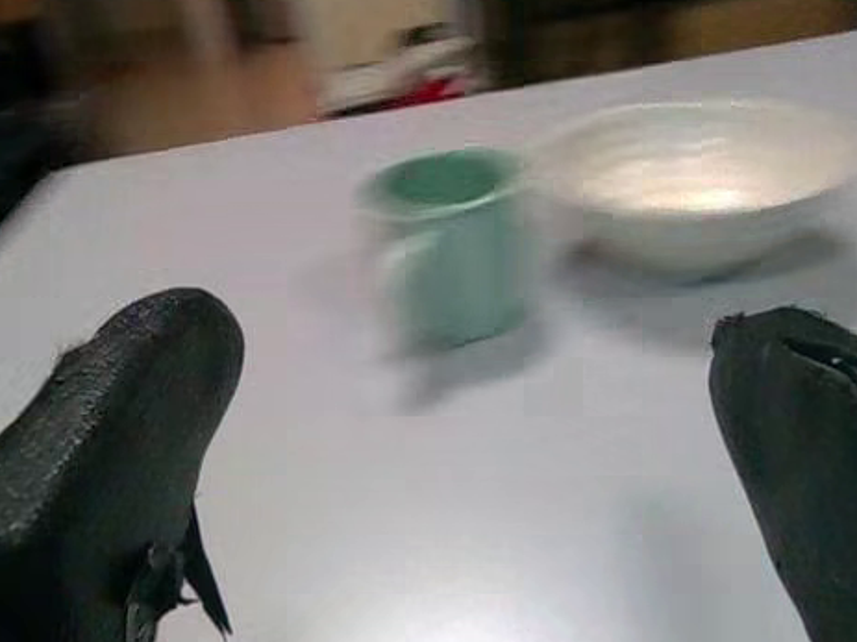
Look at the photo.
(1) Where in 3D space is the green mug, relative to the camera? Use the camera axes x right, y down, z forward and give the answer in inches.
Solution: (0.9, -1.8, 15.6)
